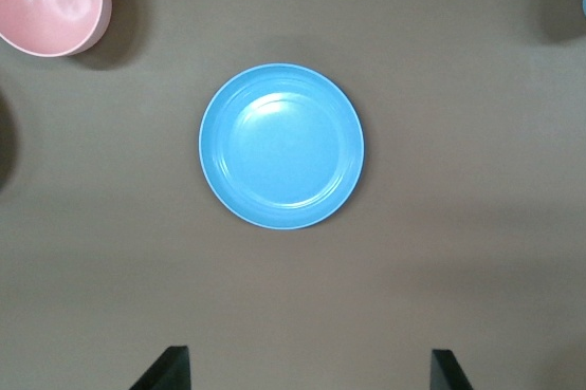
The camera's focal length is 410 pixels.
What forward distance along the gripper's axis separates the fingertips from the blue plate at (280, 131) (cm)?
35.8 centimetres
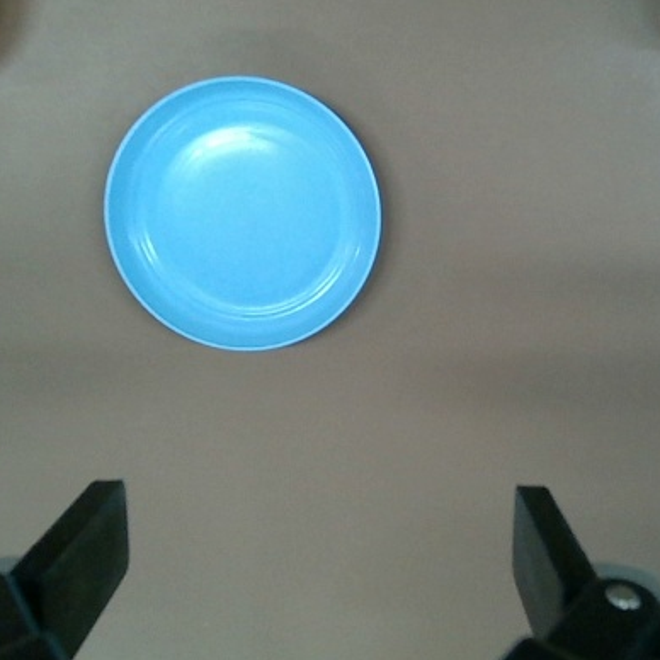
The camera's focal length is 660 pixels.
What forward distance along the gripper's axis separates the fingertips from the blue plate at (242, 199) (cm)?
33.7 centimetres
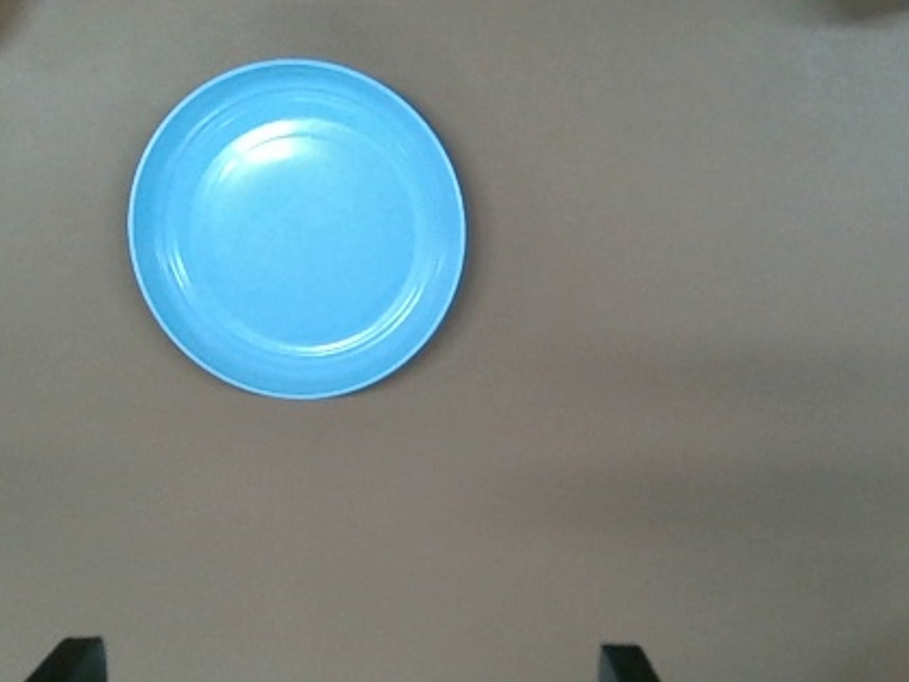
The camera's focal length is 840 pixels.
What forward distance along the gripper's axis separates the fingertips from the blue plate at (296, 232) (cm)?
36.0 centimetres
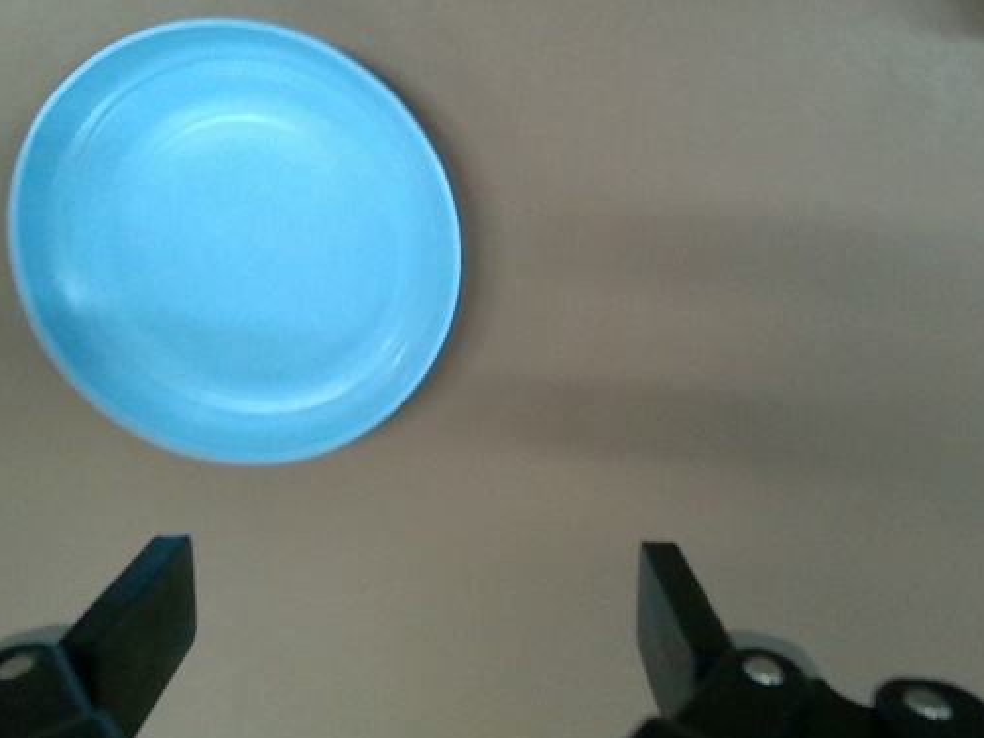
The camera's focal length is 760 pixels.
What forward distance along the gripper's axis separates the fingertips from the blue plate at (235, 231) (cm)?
19.3 centimetres
